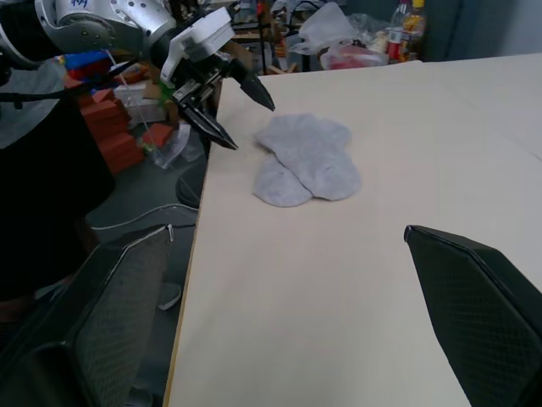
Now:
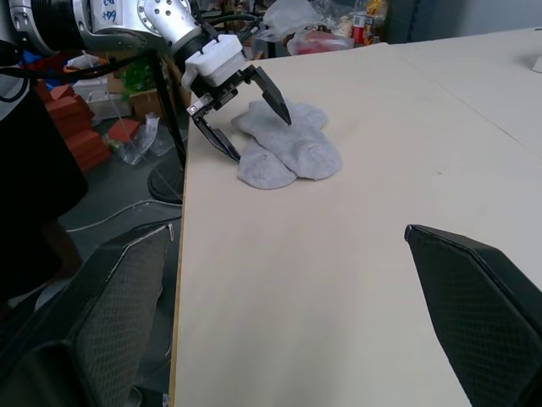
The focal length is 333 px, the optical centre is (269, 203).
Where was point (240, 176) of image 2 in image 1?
[255, 192]
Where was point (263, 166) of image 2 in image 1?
[279, 183]
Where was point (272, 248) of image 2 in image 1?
[279, 269]
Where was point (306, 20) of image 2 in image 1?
[342, 34]
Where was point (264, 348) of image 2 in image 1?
[259, 374]
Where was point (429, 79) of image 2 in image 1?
[462, 100]
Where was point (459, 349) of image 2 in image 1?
on the gripper
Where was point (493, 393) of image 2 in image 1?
on the gripper
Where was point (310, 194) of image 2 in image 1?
[324, 215]
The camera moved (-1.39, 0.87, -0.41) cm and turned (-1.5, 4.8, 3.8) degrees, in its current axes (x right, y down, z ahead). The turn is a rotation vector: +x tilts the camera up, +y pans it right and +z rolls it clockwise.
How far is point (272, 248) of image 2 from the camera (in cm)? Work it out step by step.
Match in image 1: (279, 269)
Lens distortion: small
Corrected for the turn = (279, 269) rotated by (1.5, -4.8, -3.8) degrees = (255, 260)
Shift in x = 255 - 272 = -17 px
Pixels from centre = 255 - 269 = -14 px
Depth = (focal length * move right - pixels from centre * move ahead) / shift = (333 * (-1.39) - (-14) * (-0.41)) / (-17) = (-462.87 - 5.74) / (-17) = -468.61 / (-17) = 27.6 cm
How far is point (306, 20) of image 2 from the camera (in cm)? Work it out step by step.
Match in image 1: (342, 34)
Lens distortion: small
Corrected for the turn = (342, 34) rotated by (1.5, -4.8, -3.8) degrees = (302, 22)
Shift in x = 302 - 306 = -4 px, too small to triangulate
Depth by eye ≈ 106.7 cm
